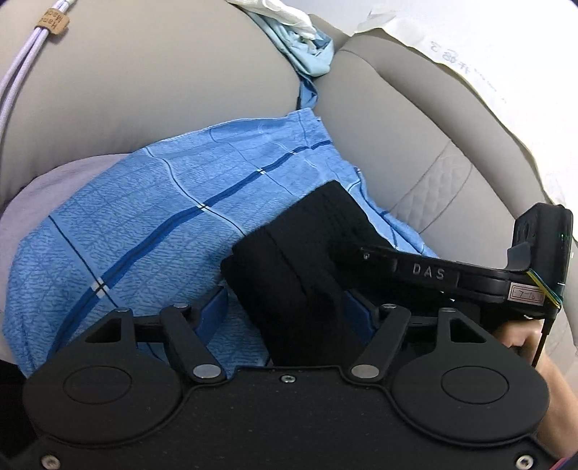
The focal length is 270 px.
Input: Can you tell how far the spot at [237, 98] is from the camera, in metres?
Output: Roughly 0.325 m.
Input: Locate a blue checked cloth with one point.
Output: [151, 216]
